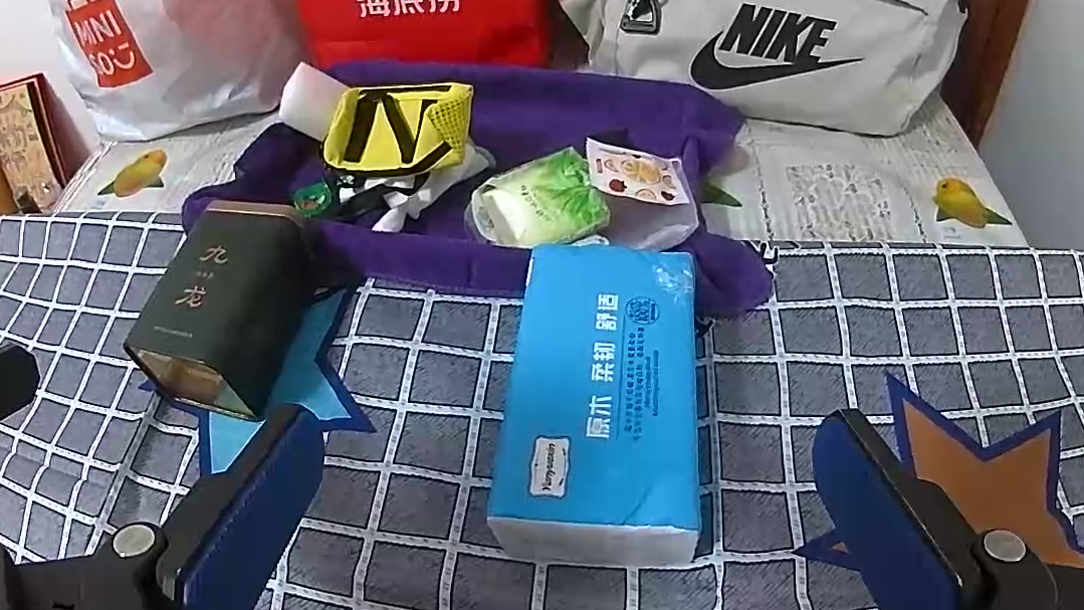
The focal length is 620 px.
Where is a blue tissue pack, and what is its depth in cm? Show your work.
Location: (608, 410)
Edge pixels: (504, 399), (697, 413)
Span in the image = √((697 - 504)² + (413 - 399)²) = 194 px
Real span ≈ 8.6 cm
Distance = focal length · real span / span in the image = 620 · 8.6 / 194 = 27.5 cm
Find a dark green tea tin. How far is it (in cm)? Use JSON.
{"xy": [221, 320], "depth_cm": 29.7}
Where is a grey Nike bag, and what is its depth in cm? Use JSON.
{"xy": [769, 8], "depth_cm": 45.4}
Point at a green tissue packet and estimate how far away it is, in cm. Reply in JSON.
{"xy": [548, 209], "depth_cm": 38.6}
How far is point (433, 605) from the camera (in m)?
0.250
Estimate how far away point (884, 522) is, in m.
0.078
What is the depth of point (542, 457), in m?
0.248
